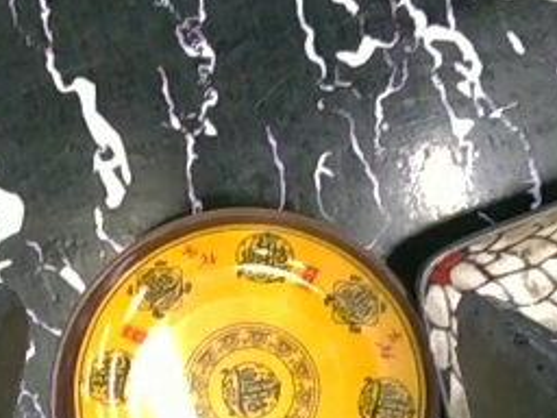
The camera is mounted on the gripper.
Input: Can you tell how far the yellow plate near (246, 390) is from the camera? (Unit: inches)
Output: around 13.4 inches
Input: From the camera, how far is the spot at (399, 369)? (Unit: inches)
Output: around 13.2 inches
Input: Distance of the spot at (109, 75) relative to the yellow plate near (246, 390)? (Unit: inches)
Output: around 5.4 inches
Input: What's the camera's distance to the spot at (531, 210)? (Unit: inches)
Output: around 13.5 inches
